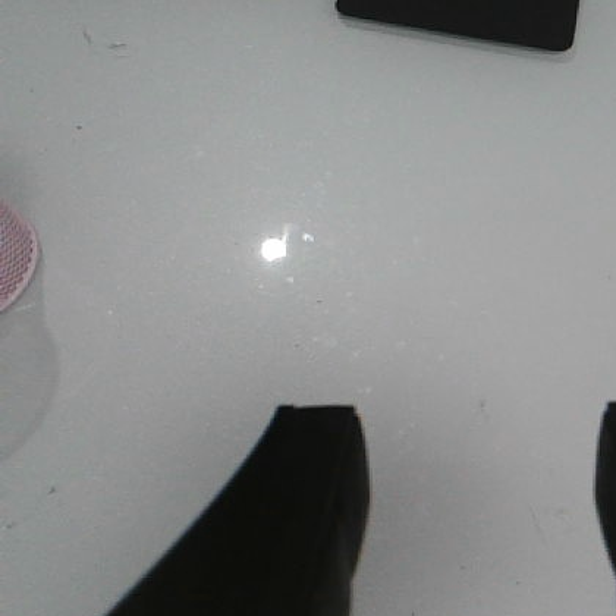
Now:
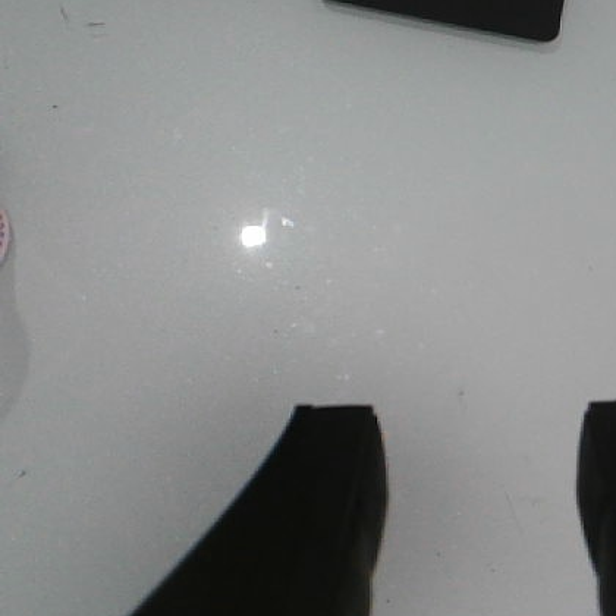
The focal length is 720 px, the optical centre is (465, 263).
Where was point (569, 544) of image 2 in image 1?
[594, 556]
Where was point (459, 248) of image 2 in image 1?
[478, 259]
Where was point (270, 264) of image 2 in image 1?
[291, 279]
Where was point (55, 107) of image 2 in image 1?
[79, 128]
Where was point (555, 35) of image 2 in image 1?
[570, 45]
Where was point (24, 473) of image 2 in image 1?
[53, 489]
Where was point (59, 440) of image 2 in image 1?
[87, 457]
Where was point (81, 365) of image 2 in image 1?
[108, 382]
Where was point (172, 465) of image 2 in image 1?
[198, 480]
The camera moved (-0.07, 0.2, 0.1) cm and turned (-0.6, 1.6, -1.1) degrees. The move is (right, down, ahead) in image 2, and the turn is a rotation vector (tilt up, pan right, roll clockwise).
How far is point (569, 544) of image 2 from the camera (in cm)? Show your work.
Match in image 1: (594, 556)
Lens distortion: small
With the camera's turn undone = (594, 556) rotated by (0.6, -1.6, 1.1) degrees = (567, 548)
Shift in y = 548 - 544 = 4 px, too small to triangulate
Depth: about 33.1 cm
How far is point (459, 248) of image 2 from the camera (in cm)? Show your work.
Match in image 1: (478, 259)
Lens distortion: small
With the camera's turn undone = (478, 259) rotated by (0.6, -1.6, 1.1) degrees = (458, 252)
Shift in y = 252 - 248 = 4 px, too small to triangulate
Depth: about 40.4 cm
